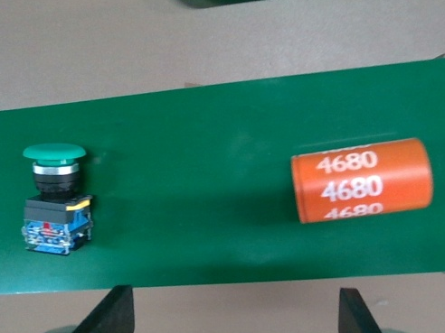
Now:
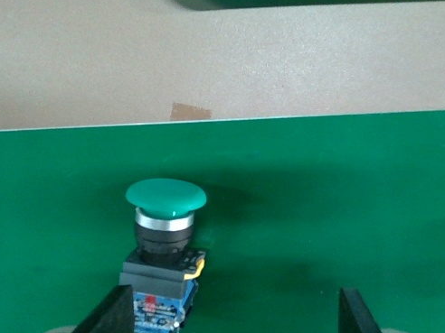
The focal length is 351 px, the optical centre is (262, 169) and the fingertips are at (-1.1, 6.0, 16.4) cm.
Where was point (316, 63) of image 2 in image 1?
[296, 43]
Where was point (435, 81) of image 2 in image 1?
[395, 50]
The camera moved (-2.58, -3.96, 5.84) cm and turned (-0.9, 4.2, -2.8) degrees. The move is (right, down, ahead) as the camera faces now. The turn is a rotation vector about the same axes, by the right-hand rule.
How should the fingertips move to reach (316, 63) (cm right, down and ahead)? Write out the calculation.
Match in image 1: (296, 43)
Lens distortion: small
With the camera's turn undone = (296, 43) rotated by (0.9, -4.2, 2.8) degrees = (277, 39)
Disparity in x = 277 - 316 = -39 px
Pixels from centre = 277 - 262 = 15 px
Depth = (focal length · move right - pixels from centre · move ahead) / disparity = (351 · (-2.58) - 15 · 5.84) / (-39) = (-905.58 - 87.6) / (-39) = -993.18 / (-39) = 25.5 cm
Right of the camera = (x - centre x) · depth / focal length = (316 - 262) · 25.5 / 351 = 3.9 cm
Down from the camera = (y - centre y) · depth / focal length = (63 - 169) · 25.5 / 351 = -7.7 cm
From the fingertips = (right, down, depth) - fingertips = (3.9, -7.7, 25.5) - (-1.1, 6.0, 16.4) = (5.0, -13.7, 9.1) cm
If I closed now, would that point be between the fingertips? no
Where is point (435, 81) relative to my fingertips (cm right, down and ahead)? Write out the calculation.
Match in image 1: (395, 50)
Lens distortion: small
With the camera's turn undone = (395, 50) rotated by (0.9, -4.2, 2.8) degrees = (373, 53)
Disparity in x = 373 - 435 = -62 px
Pixels from centre = 373 - 262 = 111 px
Depth = (focal length · move right - pixels from centre · move ahead) / disparity = (351 · (-2.58) - 111 · 5.84) / (-62) = (-905.58 - 648.24) / (-62) = -1553.82 / (-62) = 25.1 cm
Right of the camera = (x - centre x) · depth / focal length = (435 - 262) · 25.1 / 351 = 12.4 cm
Down from the camera = (y - centre y) · depth / focal length = (81 - 169) · 25.1 / 351 = -6.3 cm
From the fingertips = (right, down, depth) - fingertips = (12.4, -6.3, 25.1) - (-1.1, 6.0, 16.4) = (13.5, -12.3, 8.7) cm
If I closed now, would that point be between the fingertips? no
